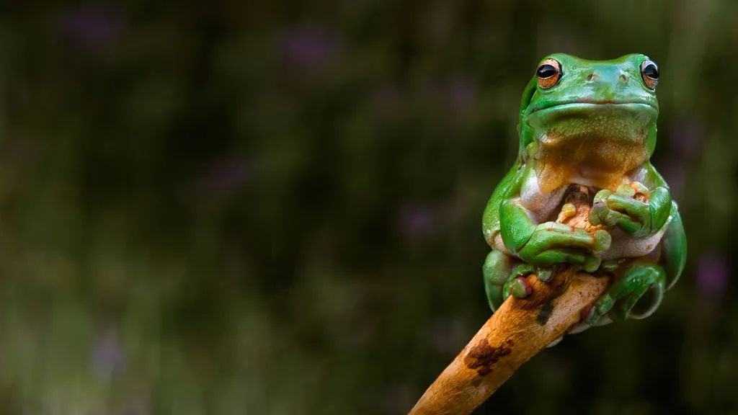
Please work out how wide the frog at [597, 159] is. Answer in cm.
Answer: 4.8 centimeters
